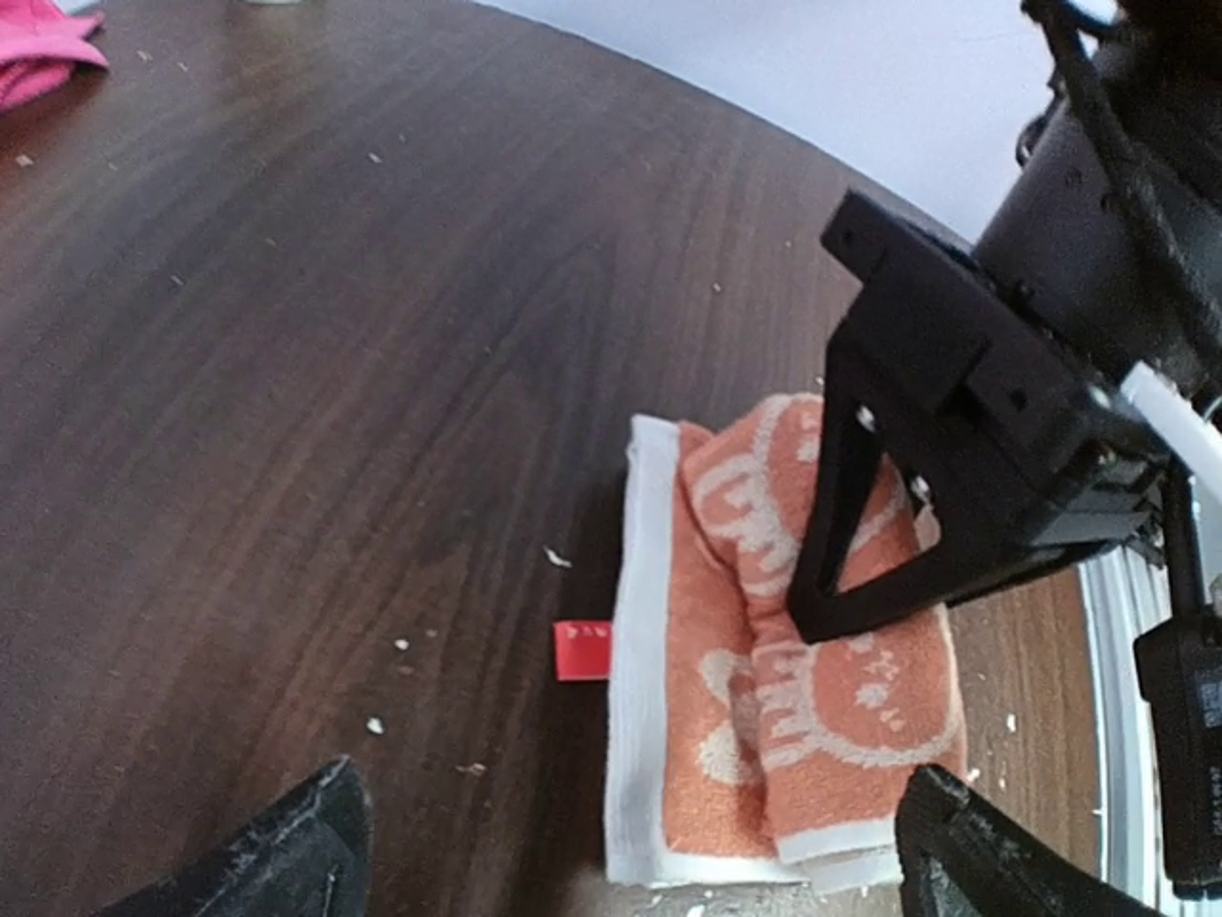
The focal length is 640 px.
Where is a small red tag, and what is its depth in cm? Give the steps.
Location: (583, 640)
Edges: (583, 621), (583, 679)
Size in the image = 679 - 621 = 58 px
Physical size: about 1.5 cm
Distance = focal length * physical size / size in the image = 640 * 1.5 / 58 = 16.6 cm
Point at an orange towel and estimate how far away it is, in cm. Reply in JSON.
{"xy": [766, 749], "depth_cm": 14.1}
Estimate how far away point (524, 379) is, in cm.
20.5
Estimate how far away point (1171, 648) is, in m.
0.080
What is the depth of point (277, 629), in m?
0.137
